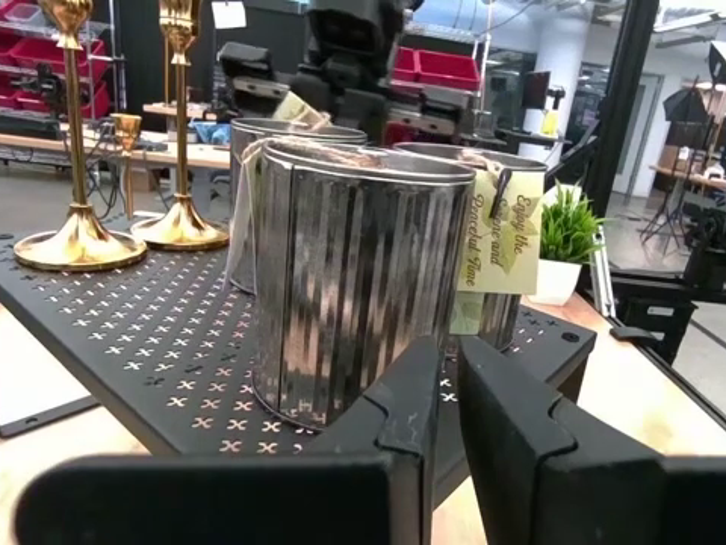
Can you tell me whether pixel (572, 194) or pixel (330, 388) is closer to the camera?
Pixel (330, 388).
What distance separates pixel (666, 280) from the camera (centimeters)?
~80 cm.
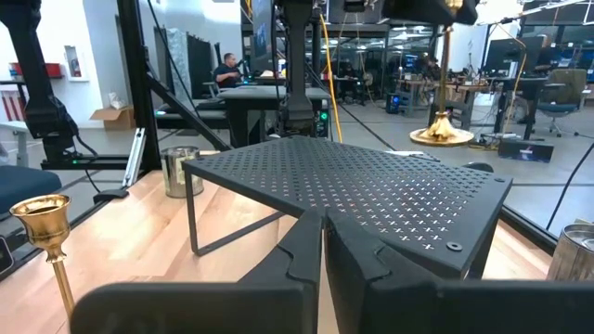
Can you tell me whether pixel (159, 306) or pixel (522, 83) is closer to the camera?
Pixel (159, 306).
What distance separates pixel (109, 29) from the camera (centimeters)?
~452 cm.
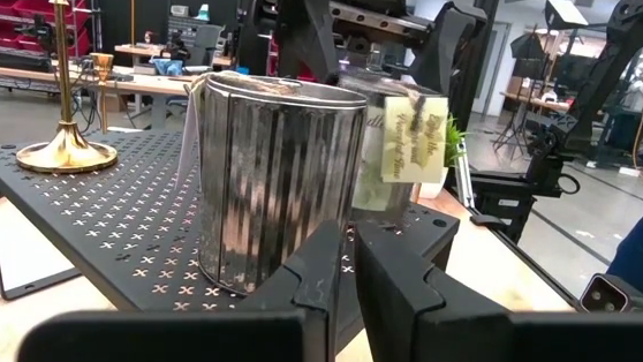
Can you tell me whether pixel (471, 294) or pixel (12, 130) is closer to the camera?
Pixel (471, 294).
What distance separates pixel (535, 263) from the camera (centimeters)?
~54 cm.
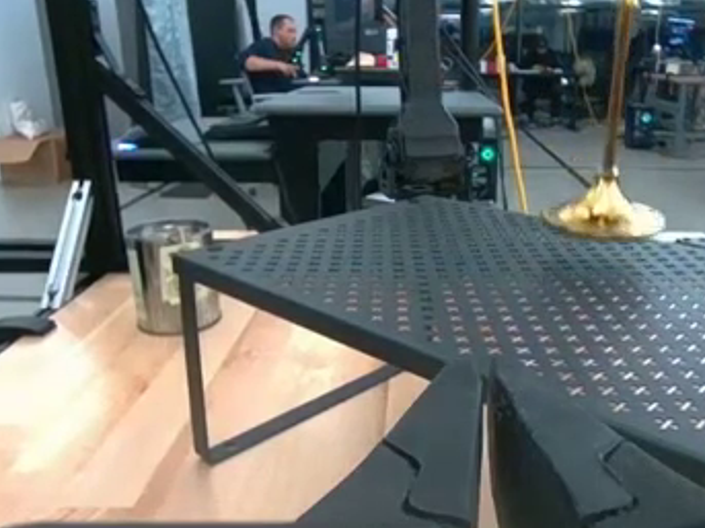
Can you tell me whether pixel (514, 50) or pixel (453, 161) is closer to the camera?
Pixel (453, 161).
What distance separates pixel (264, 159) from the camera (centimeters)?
~121 cm.
